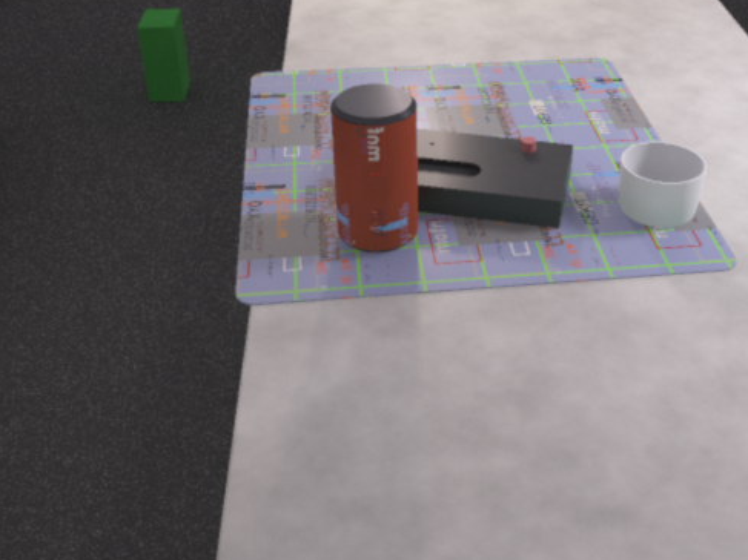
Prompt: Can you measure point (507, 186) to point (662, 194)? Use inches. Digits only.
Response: 5.1

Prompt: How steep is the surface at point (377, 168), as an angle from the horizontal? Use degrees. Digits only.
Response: 90

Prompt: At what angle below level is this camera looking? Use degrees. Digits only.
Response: 36

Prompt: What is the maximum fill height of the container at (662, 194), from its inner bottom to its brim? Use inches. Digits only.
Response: 1.5

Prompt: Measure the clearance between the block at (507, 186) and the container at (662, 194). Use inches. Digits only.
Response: 1.8

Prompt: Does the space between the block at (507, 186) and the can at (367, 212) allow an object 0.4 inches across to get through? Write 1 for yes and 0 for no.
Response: 0

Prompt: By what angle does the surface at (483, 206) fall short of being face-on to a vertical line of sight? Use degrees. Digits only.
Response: 90

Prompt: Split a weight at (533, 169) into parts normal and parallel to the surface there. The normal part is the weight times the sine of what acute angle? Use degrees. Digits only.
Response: 90

